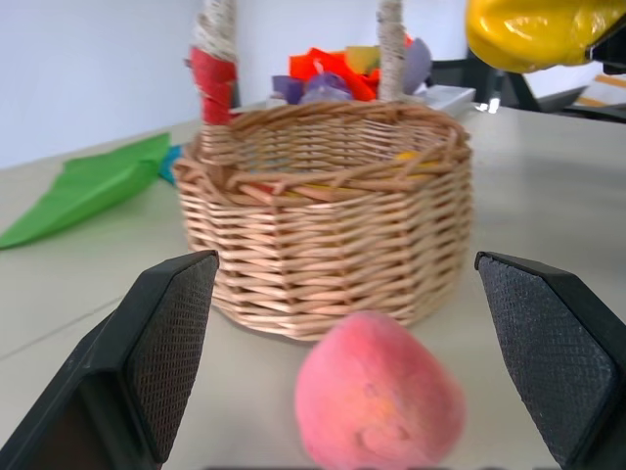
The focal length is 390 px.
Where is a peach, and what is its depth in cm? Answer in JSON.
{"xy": [379, 405], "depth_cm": 13.9}
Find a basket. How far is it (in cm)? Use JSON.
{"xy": [327, 225], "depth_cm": 19.3}
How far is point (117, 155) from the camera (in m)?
0.472
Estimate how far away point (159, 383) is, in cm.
6.7
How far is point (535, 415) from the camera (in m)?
0.077
